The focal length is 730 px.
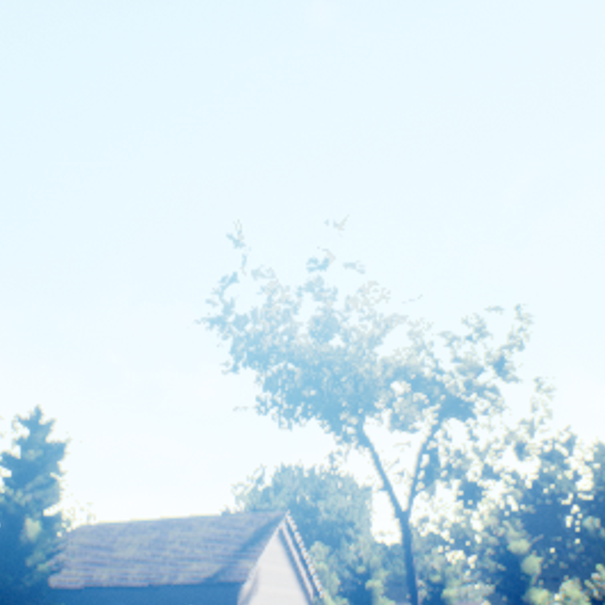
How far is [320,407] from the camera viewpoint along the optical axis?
3617 centimetres

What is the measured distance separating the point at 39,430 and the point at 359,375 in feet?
52.5

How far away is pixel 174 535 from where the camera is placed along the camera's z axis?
45371 millimetres

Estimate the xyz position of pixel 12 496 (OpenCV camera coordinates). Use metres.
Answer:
(-12.12, 8.12, 30.11)

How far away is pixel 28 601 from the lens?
96.3ft

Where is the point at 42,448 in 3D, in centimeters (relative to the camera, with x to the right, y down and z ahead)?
(-1121, 631, 3097)

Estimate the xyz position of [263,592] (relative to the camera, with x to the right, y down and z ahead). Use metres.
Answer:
(-2.33, 16.26, 41.48)

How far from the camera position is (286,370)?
131 feet

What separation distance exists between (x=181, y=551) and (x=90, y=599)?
18.8 feet

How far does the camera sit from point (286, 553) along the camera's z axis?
45.0 meters

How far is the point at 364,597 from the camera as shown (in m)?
54.5

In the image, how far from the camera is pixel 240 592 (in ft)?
128

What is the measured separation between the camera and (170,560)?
42589 mm

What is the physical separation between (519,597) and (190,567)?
2346 centimetres

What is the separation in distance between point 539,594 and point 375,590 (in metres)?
11.5

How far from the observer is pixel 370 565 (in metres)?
55.5
